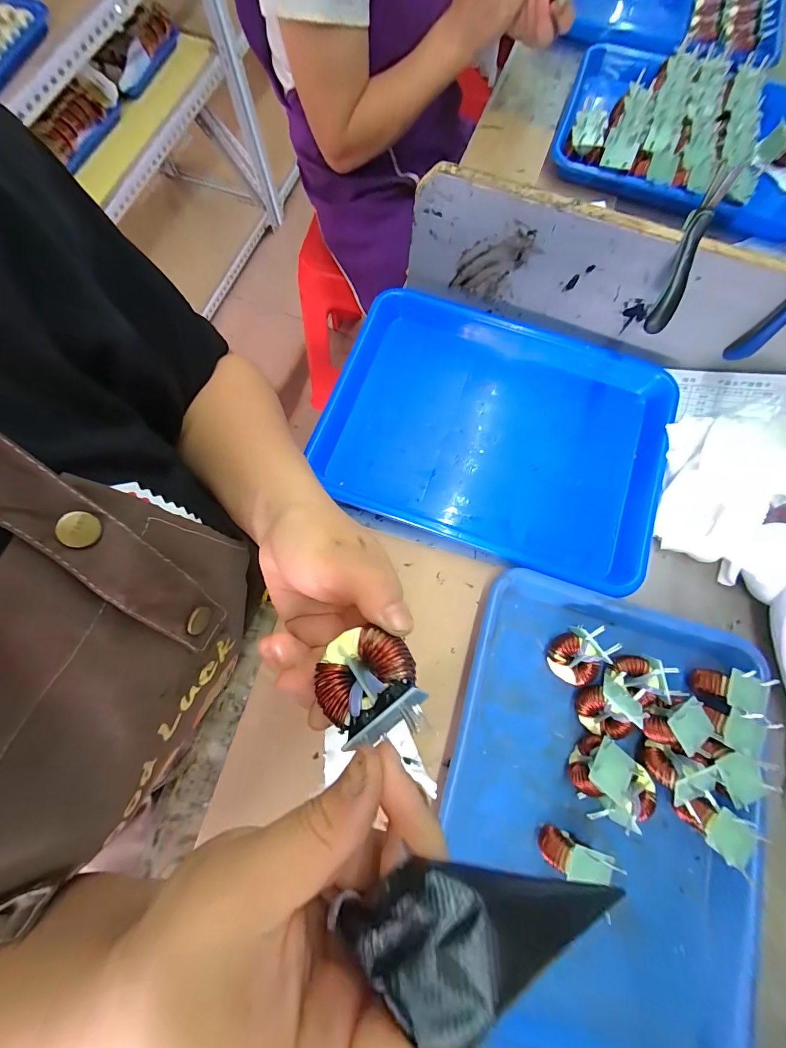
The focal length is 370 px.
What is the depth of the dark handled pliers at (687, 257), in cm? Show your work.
Edges: (727, 171), (648, 334)
Physical size across the line of sight ≈ 14.4 cm
Size in pixels = √((727 - 648)² + (334 - 171)²) = 181 px
Depth = focal length · physical size / size in pixels = 370 · 14.4 / 181 = 29.4 cm
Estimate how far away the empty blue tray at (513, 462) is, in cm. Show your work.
Edges: (336, 383), (662, 489)
Physical size across the line of sight ≈ 35.5 cm
Size in pixels = √((662 - 336)² + (489 - 383)²) = 343 px
Depth = focal length · physical size / size in pixels = 370 · 35.5 / 343 = 38.3 cm
